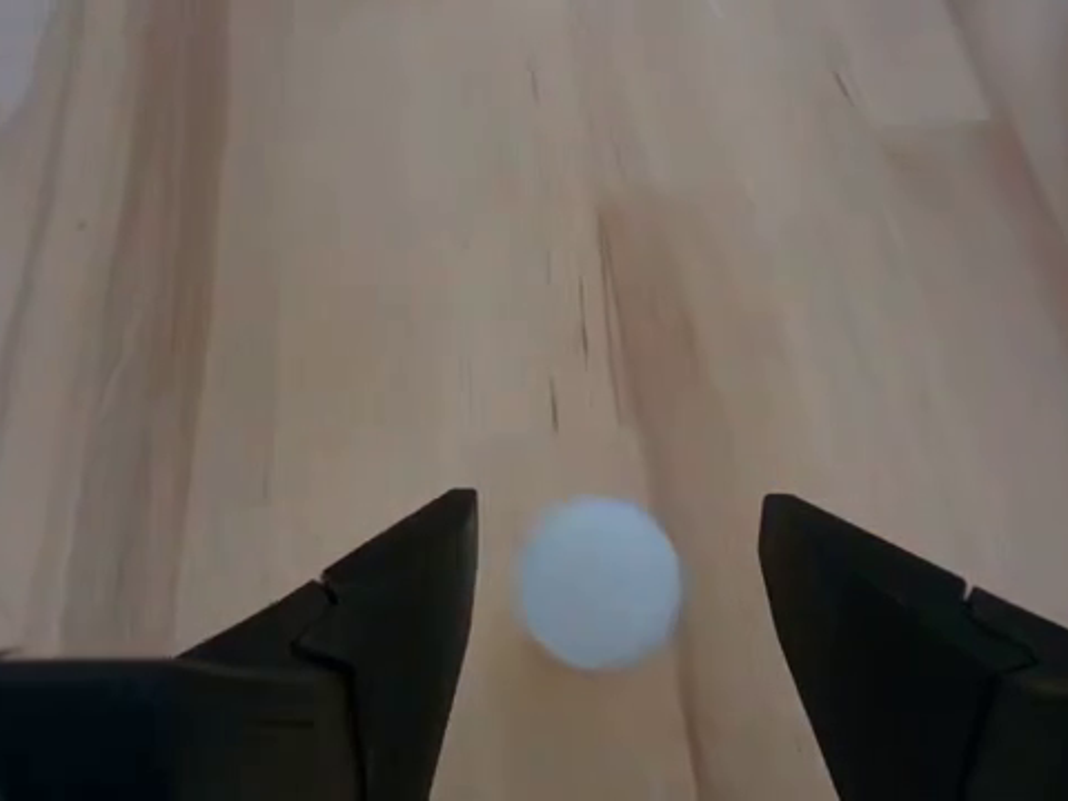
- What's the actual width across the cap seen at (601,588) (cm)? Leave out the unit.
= 2.6
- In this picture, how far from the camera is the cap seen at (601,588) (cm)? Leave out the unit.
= 11.3
